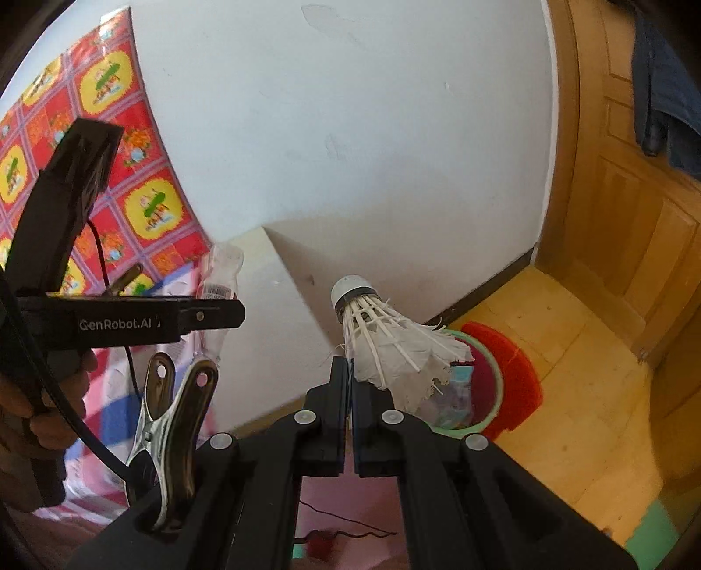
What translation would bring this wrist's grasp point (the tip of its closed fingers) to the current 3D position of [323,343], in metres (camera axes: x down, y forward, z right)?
(0.017, 0.157, -0.030)

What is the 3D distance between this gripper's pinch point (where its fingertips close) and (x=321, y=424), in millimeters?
51

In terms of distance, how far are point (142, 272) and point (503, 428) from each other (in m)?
0.893

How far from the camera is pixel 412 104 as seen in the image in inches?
19.95

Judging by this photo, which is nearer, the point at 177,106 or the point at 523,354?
the point at 177,106

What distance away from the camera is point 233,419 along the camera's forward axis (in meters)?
0.234

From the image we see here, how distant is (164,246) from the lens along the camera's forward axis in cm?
44.1

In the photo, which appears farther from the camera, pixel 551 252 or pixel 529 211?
pixel 551 252

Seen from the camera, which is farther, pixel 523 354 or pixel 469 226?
pixel 469 226

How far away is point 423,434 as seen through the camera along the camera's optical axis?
7.1 centimetres

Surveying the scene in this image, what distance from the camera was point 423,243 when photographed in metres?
0.795

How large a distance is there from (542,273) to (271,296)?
1.481m

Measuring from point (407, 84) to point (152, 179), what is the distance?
0.572 m

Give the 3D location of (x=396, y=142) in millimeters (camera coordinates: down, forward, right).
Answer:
(-354, 555, 106)

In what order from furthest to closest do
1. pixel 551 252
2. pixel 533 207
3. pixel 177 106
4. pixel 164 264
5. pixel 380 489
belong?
pixel 551 252 > pixel 533 207 > pixel 380 489 > pixel 164 264 > pixel 177 106

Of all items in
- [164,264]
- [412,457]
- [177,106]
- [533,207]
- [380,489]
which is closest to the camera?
[412,457]

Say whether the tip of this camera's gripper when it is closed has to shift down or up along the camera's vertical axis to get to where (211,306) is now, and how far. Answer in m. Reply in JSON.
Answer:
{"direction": "up", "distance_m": 0.030}

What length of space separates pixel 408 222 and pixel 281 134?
41.6 cm

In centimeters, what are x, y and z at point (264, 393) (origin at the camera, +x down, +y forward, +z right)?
(10.2, 25.3, -8.8)

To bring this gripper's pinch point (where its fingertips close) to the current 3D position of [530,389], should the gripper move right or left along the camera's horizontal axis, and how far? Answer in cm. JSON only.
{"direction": "right", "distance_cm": 38.0}

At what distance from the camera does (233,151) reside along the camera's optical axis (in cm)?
41.5

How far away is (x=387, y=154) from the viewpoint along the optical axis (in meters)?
0.564

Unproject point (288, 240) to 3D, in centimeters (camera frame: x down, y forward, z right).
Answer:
(-11.9, 58.4, -13.9)

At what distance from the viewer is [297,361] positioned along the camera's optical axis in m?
0.275

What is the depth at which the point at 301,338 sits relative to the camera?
0.297m

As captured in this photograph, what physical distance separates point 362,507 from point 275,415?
74.9 cm

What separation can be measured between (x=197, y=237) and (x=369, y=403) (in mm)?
517
